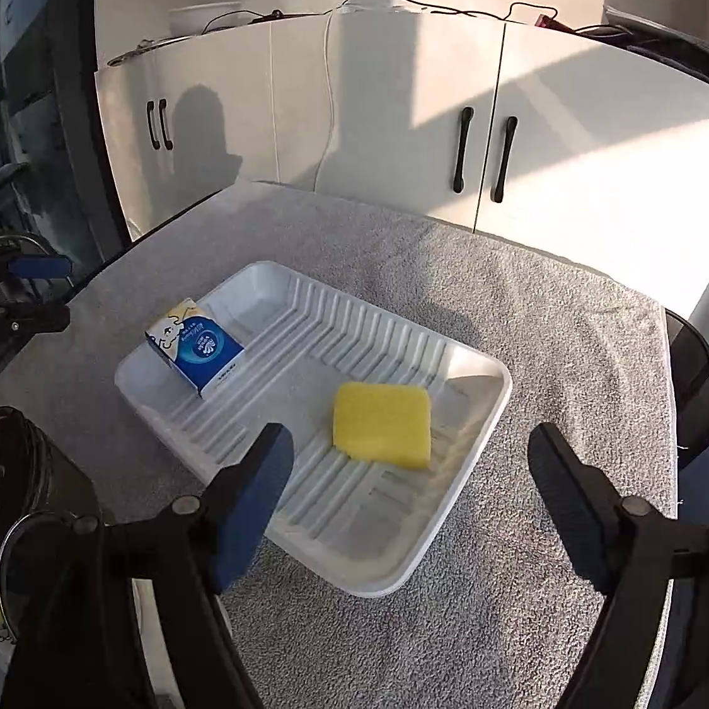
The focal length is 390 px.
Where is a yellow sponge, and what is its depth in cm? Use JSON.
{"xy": [381, 423], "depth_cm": 25.0}
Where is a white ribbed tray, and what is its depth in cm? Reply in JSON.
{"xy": [459, 445], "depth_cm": 26.2}
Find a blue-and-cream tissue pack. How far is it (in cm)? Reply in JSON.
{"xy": [197, 347], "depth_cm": 27.4}
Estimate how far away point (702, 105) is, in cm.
32.0
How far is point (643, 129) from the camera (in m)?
0.38
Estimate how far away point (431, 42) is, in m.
0.42
